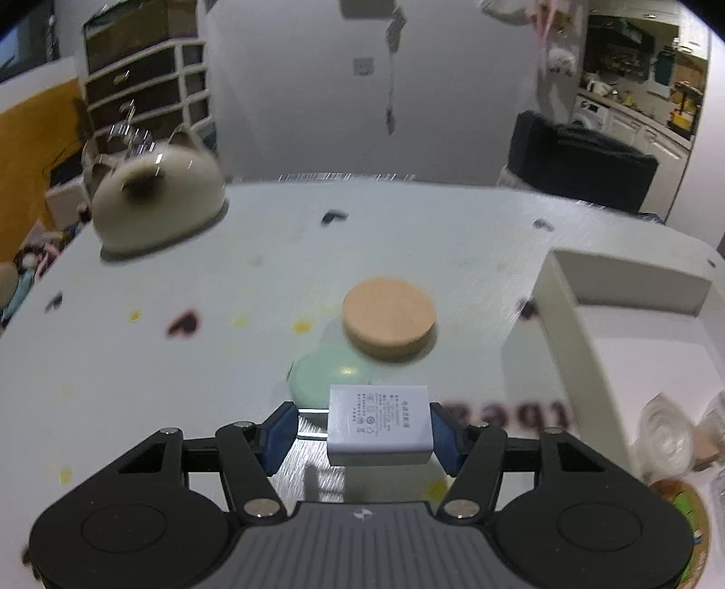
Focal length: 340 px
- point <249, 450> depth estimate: 8.4 cm
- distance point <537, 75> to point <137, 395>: 115.3 cm
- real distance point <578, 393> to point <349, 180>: 38.0 cm
